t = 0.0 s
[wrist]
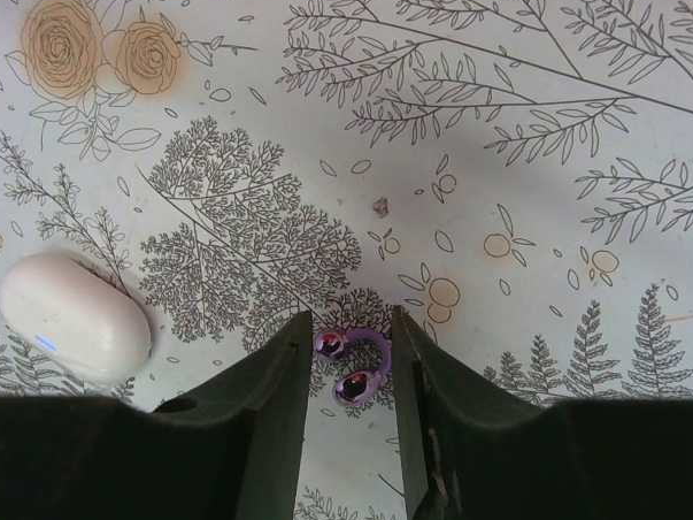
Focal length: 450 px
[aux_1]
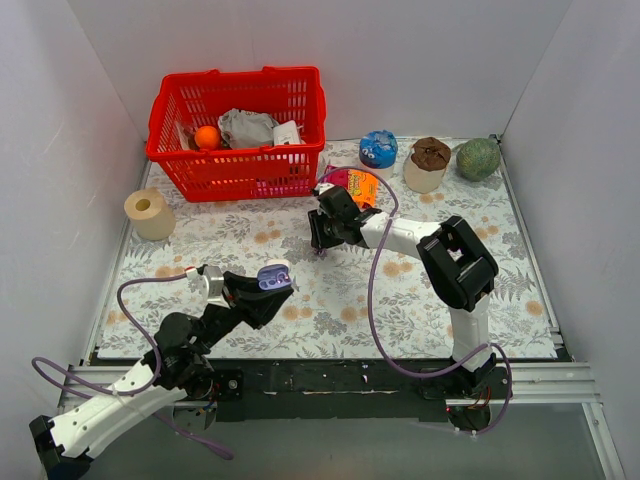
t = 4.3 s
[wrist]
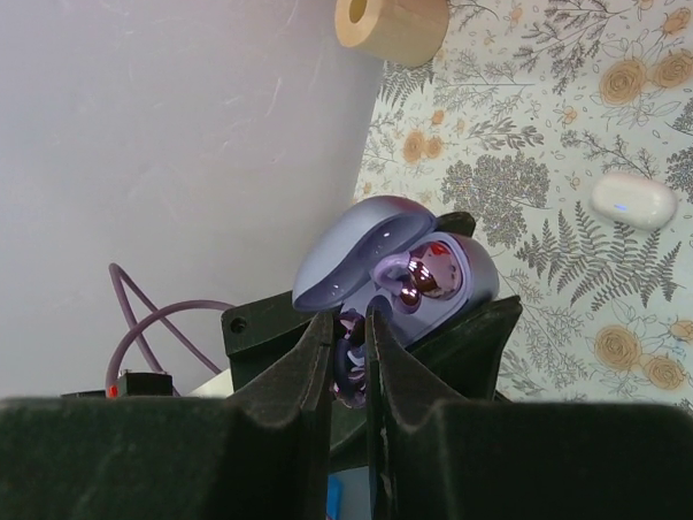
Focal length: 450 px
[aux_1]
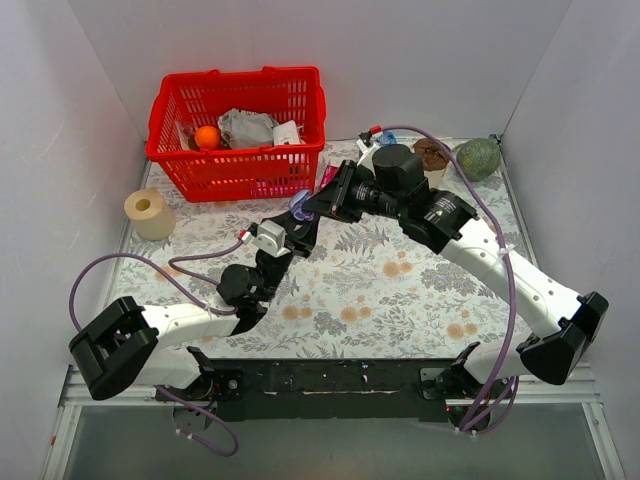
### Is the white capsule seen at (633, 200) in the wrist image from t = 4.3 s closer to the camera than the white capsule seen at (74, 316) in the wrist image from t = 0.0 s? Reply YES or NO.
NO

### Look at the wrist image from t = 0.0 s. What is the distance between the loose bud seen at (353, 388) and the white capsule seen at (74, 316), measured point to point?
111 millimetres

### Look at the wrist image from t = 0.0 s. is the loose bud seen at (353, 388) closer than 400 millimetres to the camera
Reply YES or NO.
YES

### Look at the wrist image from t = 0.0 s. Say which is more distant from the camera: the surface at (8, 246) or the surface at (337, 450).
The surface at (8, 246)

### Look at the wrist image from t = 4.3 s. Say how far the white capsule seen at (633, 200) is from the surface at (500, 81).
220 millimetres

